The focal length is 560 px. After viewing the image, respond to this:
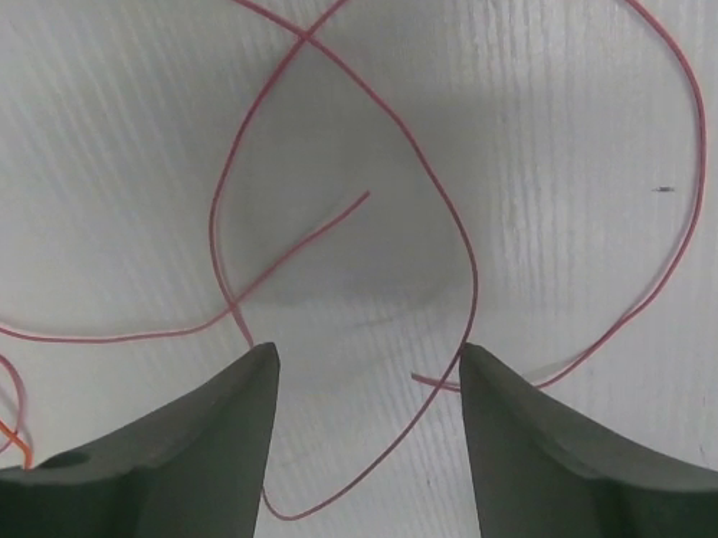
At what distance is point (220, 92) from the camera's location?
14.3 centimetres

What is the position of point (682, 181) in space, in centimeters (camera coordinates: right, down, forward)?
(8.4, -2.3, 14.4)

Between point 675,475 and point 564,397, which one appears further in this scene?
point 564,397

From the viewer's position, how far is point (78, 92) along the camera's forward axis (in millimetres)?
146

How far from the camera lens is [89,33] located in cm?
13.9

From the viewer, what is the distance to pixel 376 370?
0.176 m

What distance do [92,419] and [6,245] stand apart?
6.5 centimetres

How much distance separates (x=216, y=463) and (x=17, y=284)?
0.114 meters

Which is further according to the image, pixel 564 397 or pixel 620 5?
pixel 564 397

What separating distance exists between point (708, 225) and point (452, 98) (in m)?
0.078

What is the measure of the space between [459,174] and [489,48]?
31 millimetres

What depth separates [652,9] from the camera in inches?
5.07

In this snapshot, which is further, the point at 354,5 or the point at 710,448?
the point at 710,448

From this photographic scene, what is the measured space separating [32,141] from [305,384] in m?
0.104

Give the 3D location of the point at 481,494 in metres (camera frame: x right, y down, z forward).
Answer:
(0.027, 0.050, 0.122)

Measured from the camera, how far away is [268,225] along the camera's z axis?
0.157 meters

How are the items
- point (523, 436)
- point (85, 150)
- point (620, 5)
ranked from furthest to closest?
point (85, 150), point (620, 5), point (523, 436)

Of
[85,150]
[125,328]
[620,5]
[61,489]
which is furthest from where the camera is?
[125,328]

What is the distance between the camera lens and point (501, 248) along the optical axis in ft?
0.511

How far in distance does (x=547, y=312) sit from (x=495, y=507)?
7.2cm

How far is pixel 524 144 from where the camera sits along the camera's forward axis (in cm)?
14.3

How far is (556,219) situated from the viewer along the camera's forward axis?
15.1cm

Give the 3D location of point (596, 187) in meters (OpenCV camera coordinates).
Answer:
(0.062, -0.021, 0.147)
